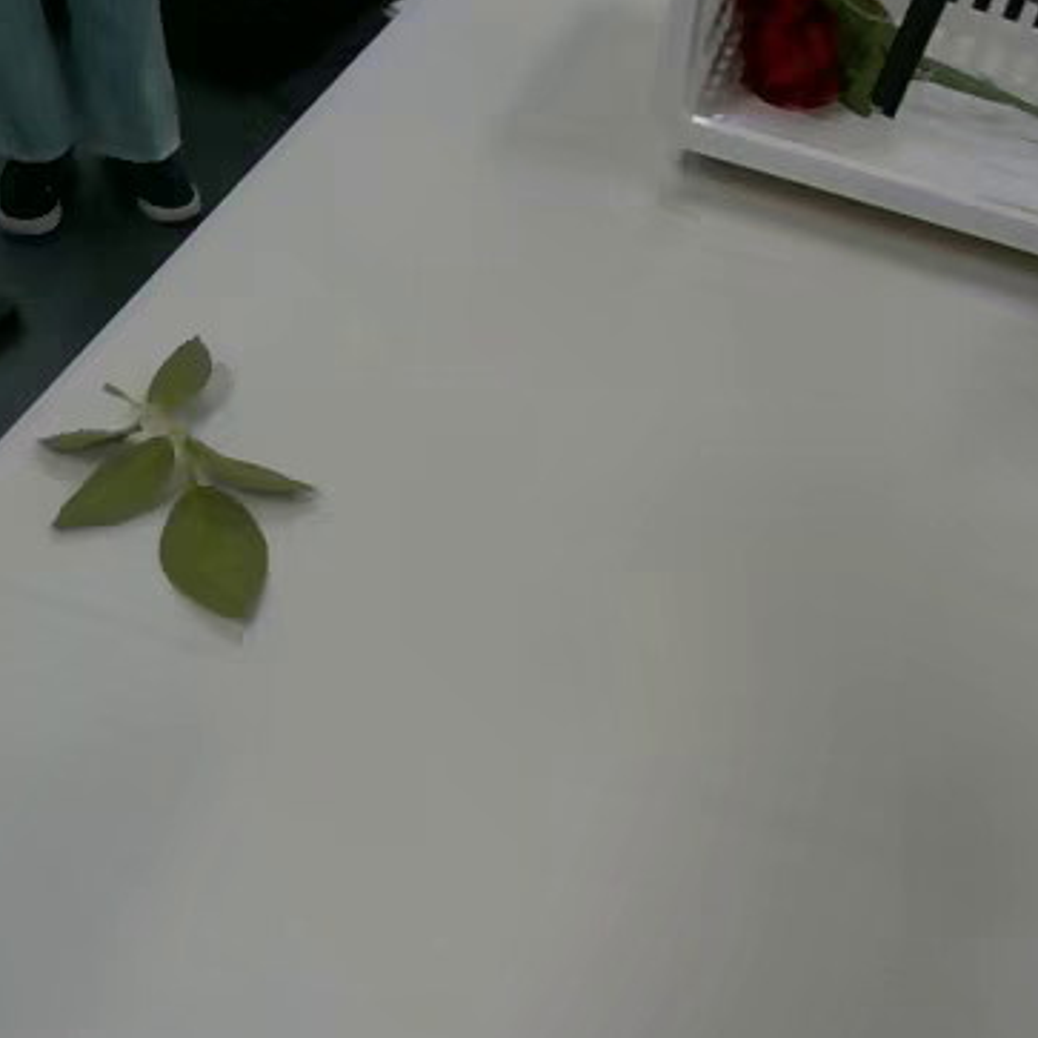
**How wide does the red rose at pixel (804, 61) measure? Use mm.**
I'd put it at 66mm.

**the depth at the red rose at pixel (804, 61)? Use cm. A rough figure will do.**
Maybe 79cm.

